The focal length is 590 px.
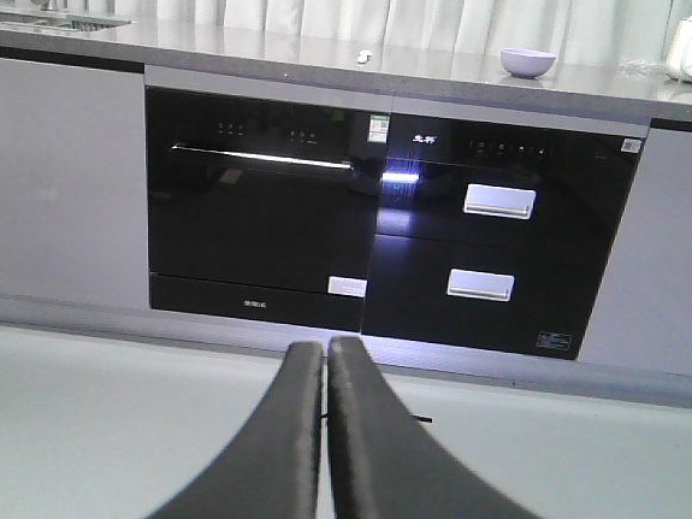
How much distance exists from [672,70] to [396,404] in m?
1.971

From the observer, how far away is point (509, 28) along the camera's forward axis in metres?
1.899

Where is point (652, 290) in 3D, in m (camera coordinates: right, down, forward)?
(0.774, 0.077, 1.573)

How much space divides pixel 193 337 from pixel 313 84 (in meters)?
0.793

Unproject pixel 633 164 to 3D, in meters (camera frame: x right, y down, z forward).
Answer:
(0.669, -0.223, 1.432)

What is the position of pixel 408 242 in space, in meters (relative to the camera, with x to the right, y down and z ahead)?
(0.158, -0.043, 1.536)

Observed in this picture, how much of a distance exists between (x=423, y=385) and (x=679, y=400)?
2.315ft

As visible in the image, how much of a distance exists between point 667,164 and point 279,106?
90.9 centimetres

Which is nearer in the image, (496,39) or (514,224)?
(514,224)

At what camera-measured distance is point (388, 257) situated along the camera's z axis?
1555 millimetres

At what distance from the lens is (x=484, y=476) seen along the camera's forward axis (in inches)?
55.06

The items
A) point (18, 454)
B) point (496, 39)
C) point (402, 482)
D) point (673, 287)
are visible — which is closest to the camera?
point (402, 482)

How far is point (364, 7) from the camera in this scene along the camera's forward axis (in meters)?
1.862

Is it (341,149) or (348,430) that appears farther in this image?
(341,149)

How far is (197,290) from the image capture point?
63.51 inches

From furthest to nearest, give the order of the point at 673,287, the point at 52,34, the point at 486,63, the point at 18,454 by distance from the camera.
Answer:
the point at 486,63
the point at 673,287
the point at 52,34
the point at 18,454

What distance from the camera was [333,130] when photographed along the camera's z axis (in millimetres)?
1414

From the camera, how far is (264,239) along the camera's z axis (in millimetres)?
1539

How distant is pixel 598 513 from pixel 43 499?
113.0 centimetres

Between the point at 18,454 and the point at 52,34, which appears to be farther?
the point at 52,34

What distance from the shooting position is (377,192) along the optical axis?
58.19 inches

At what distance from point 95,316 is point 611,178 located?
4.573ft

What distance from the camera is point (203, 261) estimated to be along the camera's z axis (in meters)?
1.572
